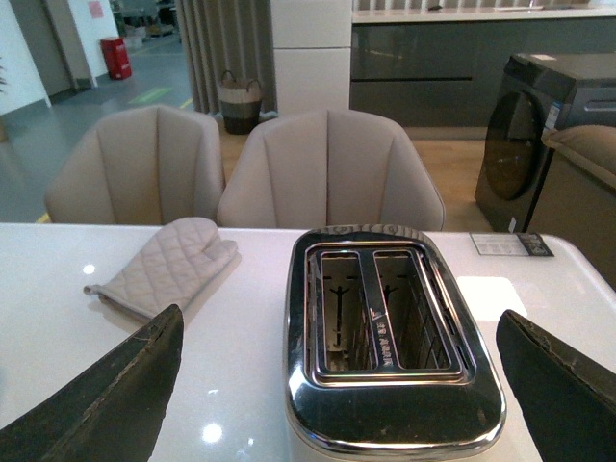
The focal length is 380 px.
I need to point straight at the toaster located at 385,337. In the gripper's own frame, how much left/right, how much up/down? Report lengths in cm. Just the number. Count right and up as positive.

5.4, -15.7

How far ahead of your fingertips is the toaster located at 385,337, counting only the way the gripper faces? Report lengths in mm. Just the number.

151

